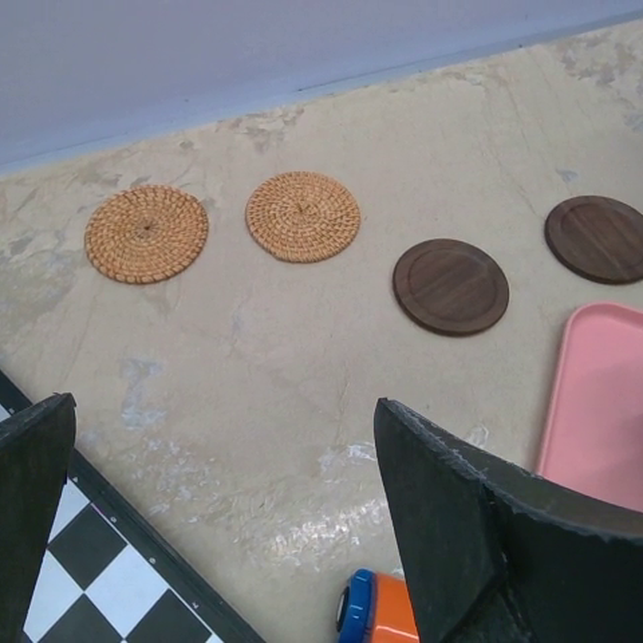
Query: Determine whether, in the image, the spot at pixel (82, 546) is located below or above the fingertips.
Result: The spot at pixel (82, 546) appears below the fingertips in the image.
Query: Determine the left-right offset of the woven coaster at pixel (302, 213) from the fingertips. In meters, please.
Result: 0.053 m to the right.
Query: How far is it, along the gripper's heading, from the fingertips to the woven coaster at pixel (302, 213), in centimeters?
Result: About 29.4 cm along the axis.
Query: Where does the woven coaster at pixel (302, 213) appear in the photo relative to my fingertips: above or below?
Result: The woven coaster at pixel (302, 213) appears above the fingertips in the photo.
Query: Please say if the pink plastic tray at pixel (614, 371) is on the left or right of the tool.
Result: My answer: right.
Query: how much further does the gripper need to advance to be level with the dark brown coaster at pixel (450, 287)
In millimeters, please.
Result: 214 mm forward.
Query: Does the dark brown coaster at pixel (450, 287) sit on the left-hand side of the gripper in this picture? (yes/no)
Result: No.
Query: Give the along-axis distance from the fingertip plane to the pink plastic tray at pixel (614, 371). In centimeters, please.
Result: 14.3 cm more.
